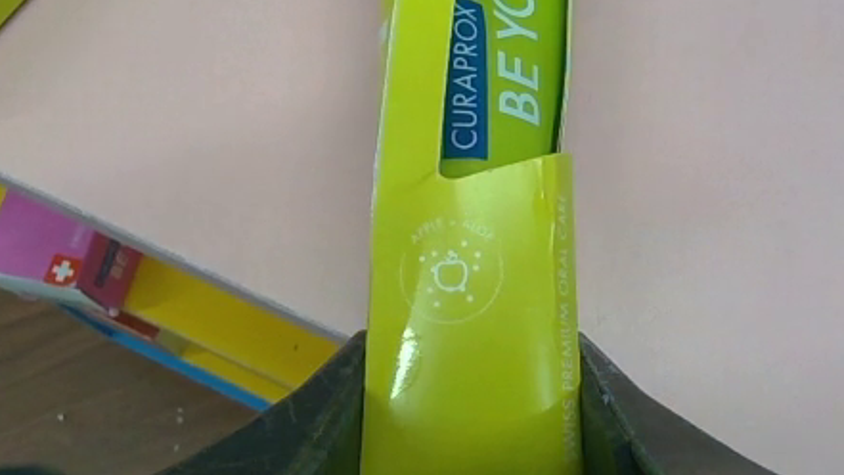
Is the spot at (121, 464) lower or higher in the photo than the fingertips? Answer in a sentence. In the photo, the spot at (121, 464) appears lower than the fingertips.
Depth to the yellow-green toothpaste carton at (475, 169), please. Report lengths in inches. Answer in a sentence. Relative to the camera, the yellow-green toothpaste carton at (475, 169) sits at a depth of 4.8 inches.
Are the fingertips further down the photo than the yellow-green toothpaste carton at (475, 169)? Yes.
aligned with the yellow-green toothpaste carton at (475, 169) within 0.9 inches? no
